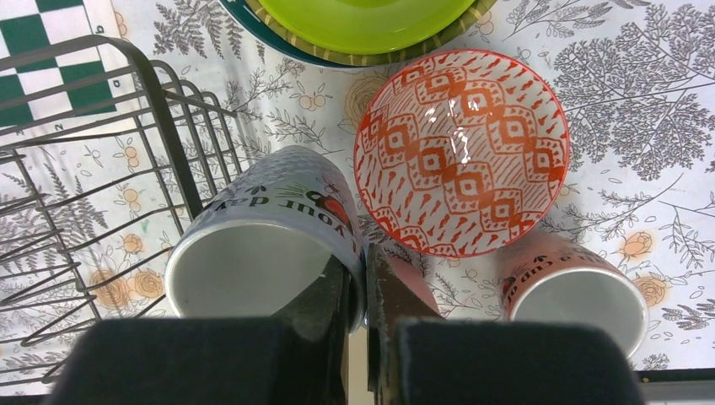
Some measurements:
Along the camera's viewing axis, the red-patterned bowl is 244 mm out.
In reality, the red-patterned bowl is 116 mm wide.
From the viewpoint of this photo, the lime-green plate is 199 mm away.
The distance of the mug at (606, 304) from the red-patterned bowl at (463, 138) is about 127 mm.
